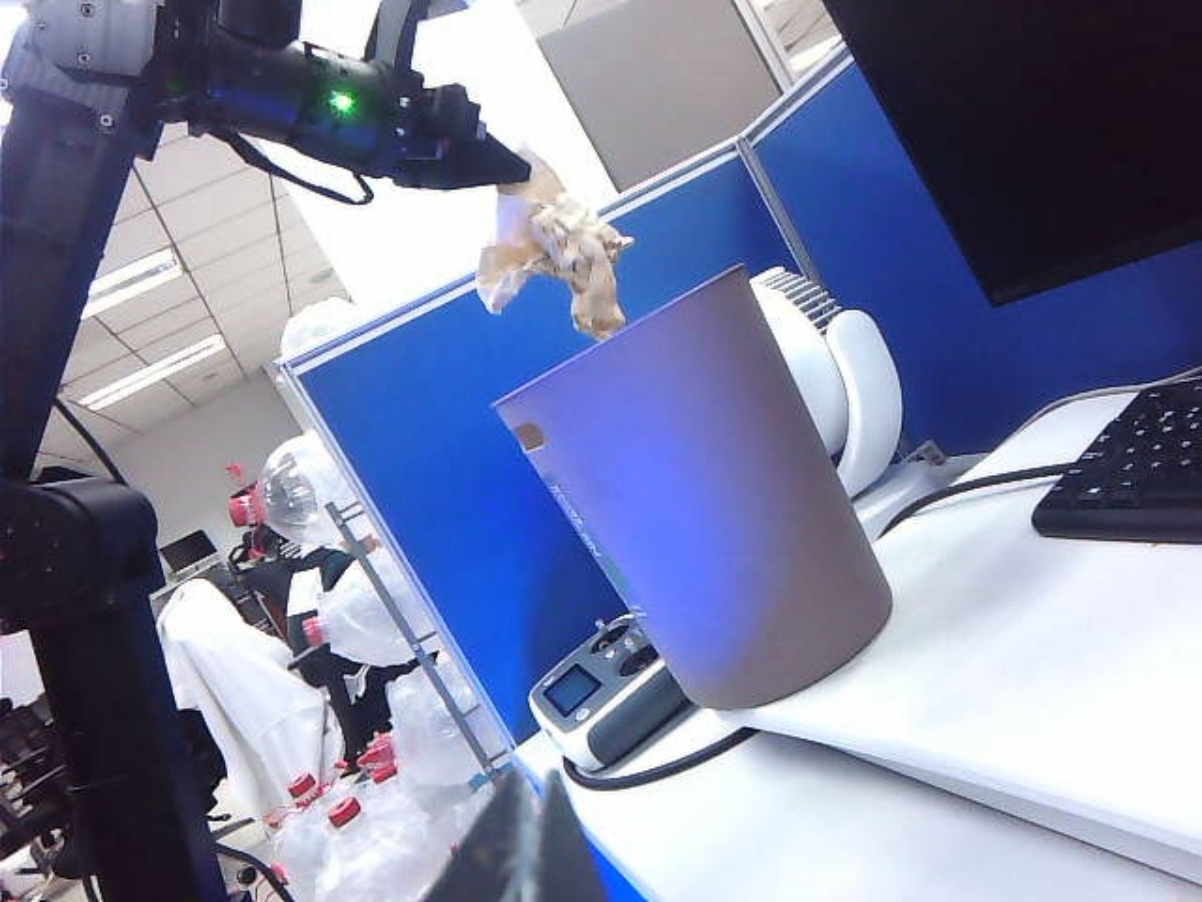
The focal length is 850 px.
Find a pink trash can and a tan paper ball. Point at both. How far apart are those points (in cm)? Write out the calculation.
Pink trash can: at (705, 510), depth ≈ 52.2 cm
Tan paper ball: at (554, 243), depth ≈ 56.4 cm
Difference across the image ≈ 19.7 cm
Depth difference = 56.4 - 52.2 = 4.2 cm
Total distance = √(difference across the image² + depth difference²) = √(19.7² + 4.2²) = 20.1 cm
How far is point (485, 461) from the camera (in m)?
0.89
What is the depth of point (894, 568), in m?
0.65
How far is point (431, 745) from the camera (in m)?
1.82
